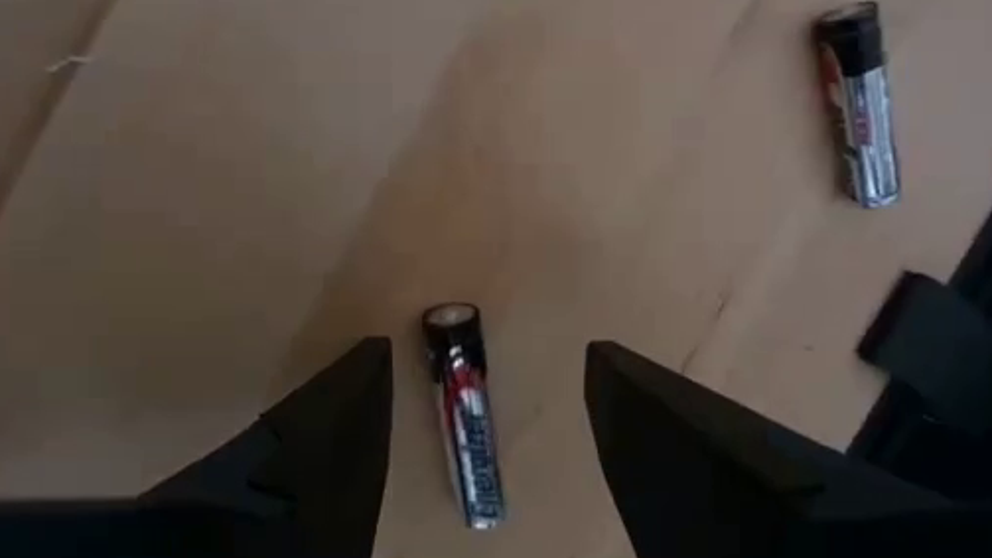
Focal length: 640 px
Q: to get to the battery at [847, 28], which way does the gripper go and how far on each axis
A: The fingertips need to go 7.2 cm right, 5.5 cm up and 3.6 cm forward.
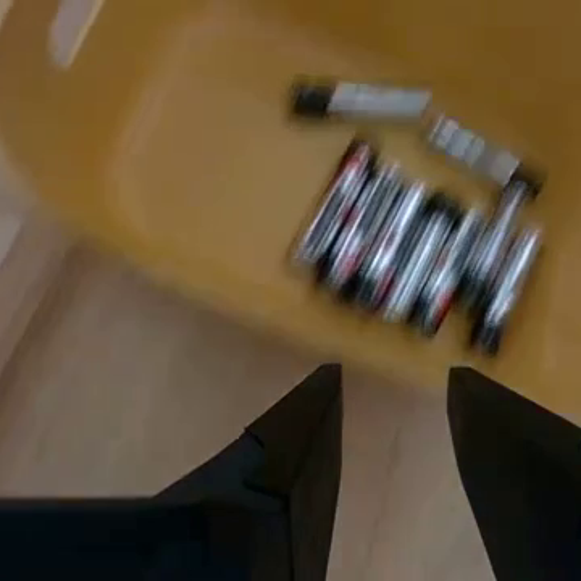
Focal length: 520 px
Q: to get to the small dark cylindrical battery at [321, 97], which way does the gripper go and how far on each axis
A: The fingertips need to go 1.8 cm left, 5.8 cm up and 8.2 cm forward.
